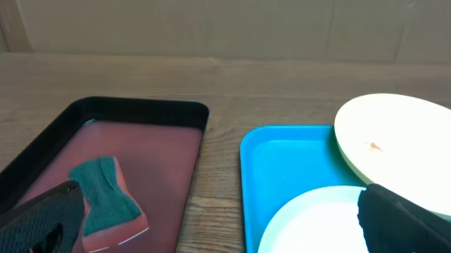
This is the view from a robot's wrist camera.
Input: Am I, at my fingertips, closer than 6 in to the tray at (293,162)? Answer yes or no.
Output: No.
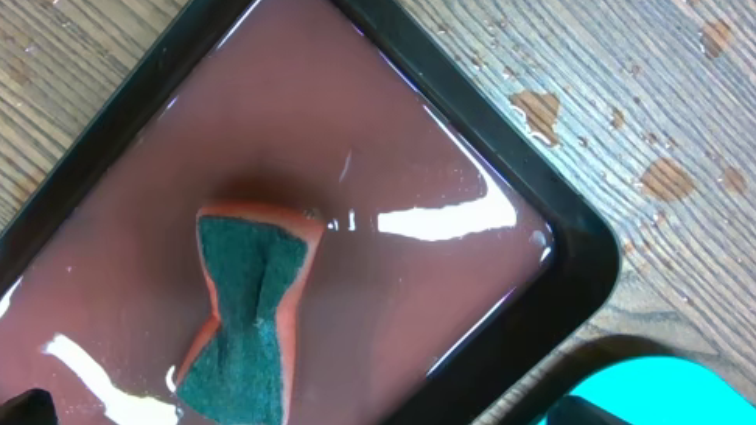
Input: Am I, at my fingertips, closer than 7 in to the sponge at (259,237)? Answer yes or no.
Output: Yes.
